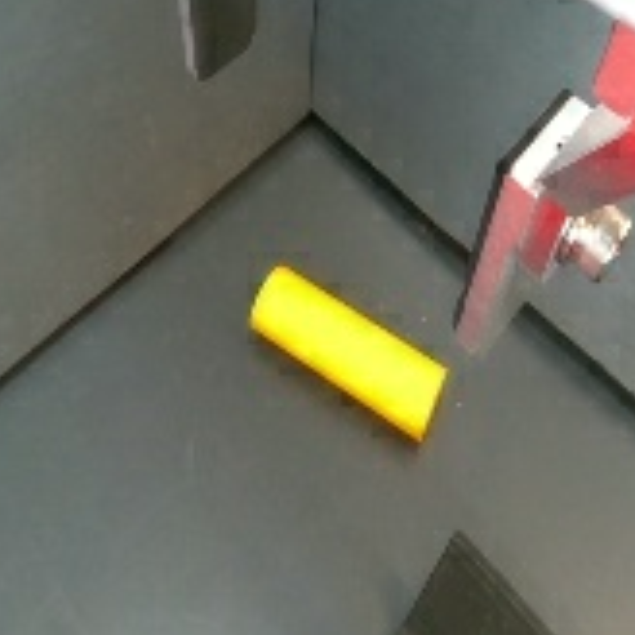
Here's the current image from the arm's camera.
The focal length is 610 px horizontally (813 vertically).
[INFO] depth order pixel [25, 164] vs pixel [590, 261] - farther: pixel [25, 164]
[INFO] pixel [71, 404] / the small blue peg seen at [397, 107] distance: not found
[INFO] peg pixel: [342, 358]
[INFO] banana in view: 0
[INFO] point-to-point distance pixel [362, 513]–pixel [137, 180]: 18.6 centimeters
